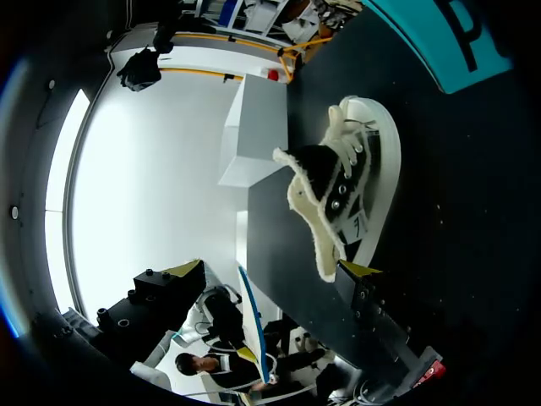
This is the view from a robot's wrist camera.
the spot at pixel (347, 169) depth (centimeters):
17.4
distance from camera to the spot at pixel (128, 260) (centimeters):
116.9
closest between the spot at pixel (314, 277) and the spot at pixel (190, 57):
spot at pixel (314, 277)
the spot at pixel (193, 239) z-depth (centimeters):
144.0
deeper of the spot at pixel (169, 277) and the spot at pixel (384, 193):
spot at pixel (384, 193)
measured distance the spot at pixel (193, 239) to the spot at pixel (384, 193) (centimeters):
154.1
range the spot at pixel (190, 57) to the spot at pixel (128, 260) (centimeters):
226.0
